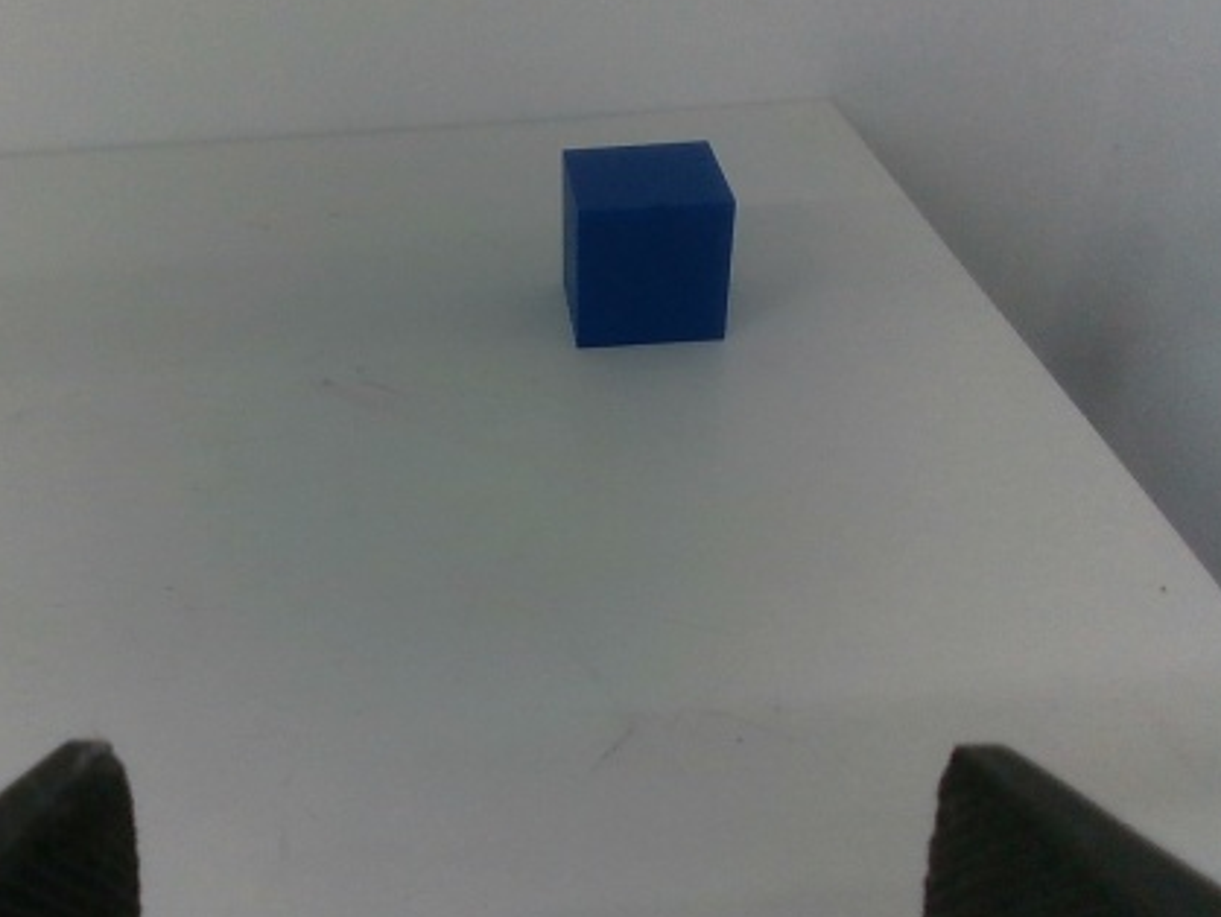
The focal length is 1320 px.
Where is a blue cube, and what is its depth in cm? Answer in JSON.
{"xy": [649, 202], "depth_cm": 42.2}
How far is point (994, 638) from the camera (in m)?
0.323
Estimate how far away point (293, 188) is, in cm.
57.7
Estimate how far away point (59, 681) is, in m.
0.331
